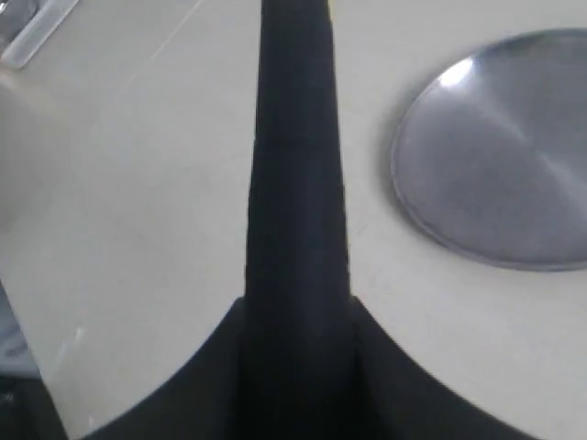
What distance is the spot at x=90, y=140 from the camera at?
69.9 centimeters

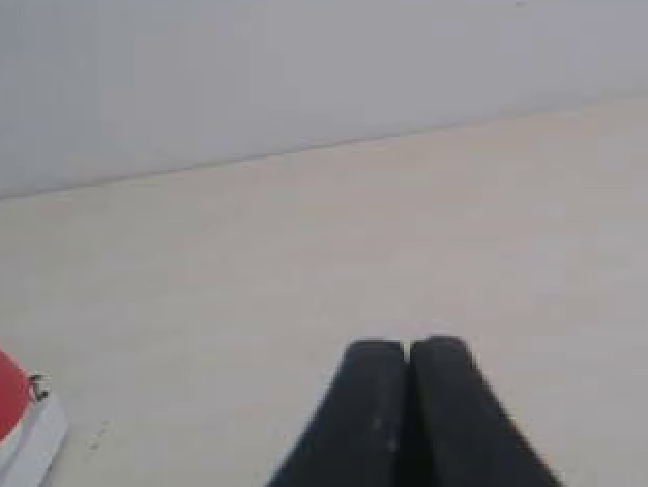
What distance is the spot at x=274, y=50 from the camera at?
66.2 centimeters

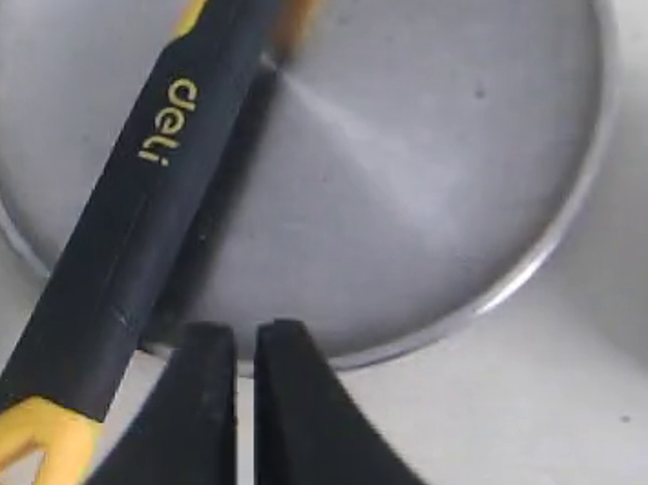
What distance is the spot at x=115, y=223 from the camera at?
24.2 centimeters

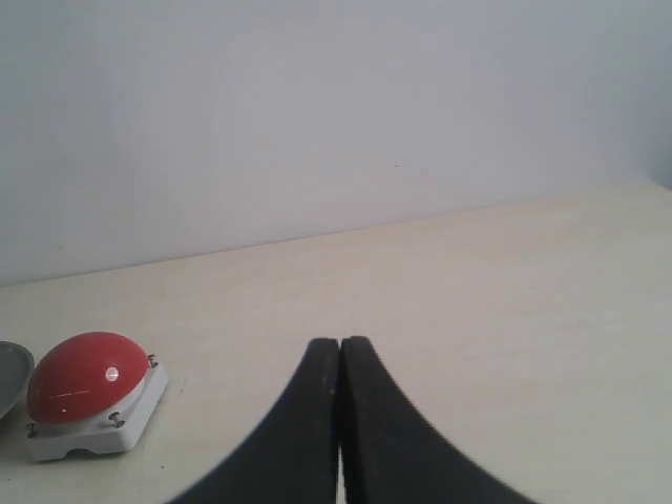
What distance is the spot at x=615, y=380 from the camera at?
38.9 centimeters

